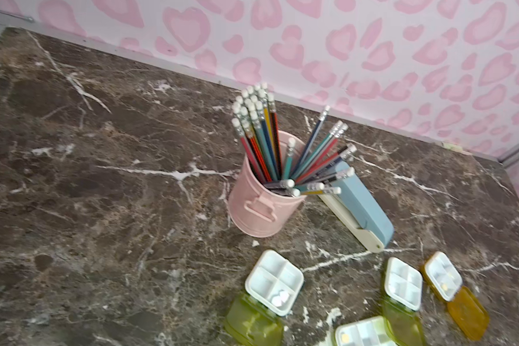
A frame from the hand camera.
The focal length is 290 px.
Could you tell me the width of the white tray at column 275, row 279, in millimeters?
Around 68 millimeters, I'd say.
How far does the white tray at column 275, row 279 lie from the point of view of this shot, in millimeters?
The depth is 388 millimeters.
